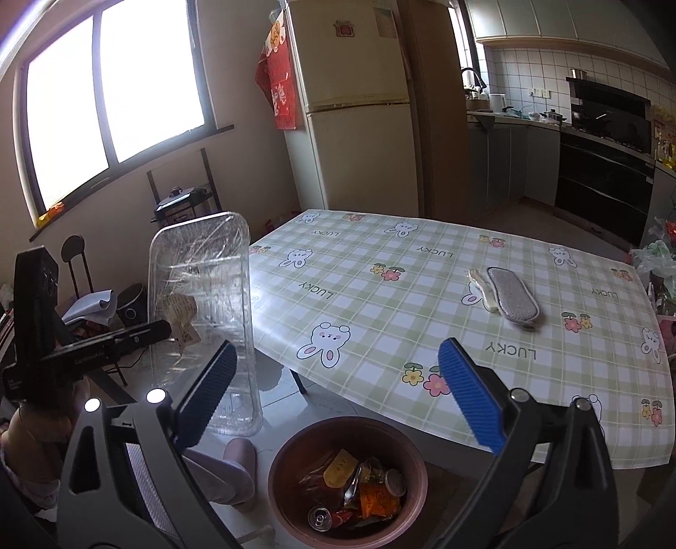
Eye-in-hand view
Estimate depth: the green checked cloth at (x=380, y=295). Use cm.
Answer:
51.7 cm
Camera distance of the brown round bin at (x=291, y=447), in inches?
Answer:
14.9 in
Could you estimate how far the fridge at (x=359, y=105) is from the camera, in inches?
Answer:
34.1 in
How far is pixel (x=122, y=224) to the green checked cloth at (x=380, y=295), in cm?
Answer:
147.8 cm
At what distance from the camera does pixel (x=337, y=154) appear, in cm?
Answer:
92.8 cm
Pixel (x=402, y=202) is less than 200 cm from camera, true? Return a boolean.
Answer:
true
